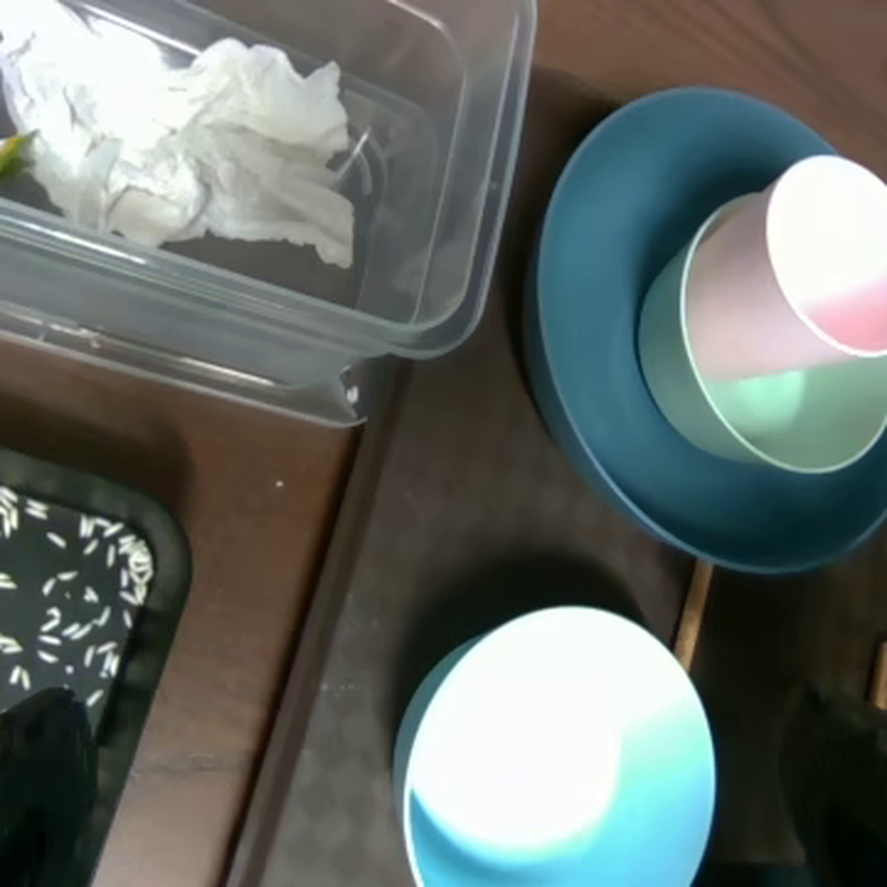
Relative to my gripper, is the pink cup on the left or the right?
=> Right
Which way to the pale green bowl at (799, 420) from the tool tip, left or right?
=> Right
Along the viewing direction, how far away is the pink cup? Give it in mm.
=> 305 mm
